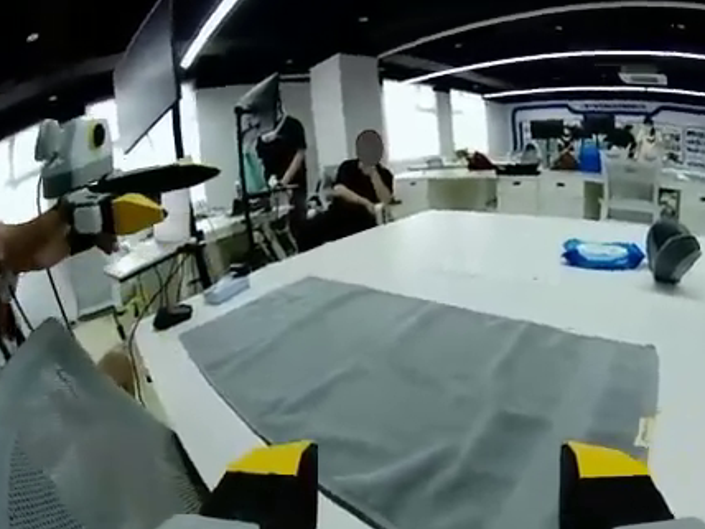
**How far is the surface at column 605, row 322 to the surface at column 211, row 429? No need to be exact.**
21 inches

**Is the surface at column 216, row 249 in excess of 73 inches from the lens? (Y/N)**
Y

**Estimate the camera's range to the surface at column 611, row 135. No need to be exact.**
165 inches

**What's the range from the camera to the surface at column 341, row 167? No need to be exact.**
98 inches

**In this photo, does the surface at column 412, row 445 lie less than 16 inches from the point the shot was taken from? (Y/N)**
Y

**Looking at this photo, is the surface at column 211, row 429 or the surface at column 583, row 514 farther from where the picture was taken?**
the surface at column 211, row 429

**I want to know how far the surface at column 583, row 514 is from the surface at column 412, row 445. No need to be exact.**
10 inches

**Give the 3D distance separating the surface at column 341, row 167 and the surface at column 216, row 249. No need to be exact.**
55 inches

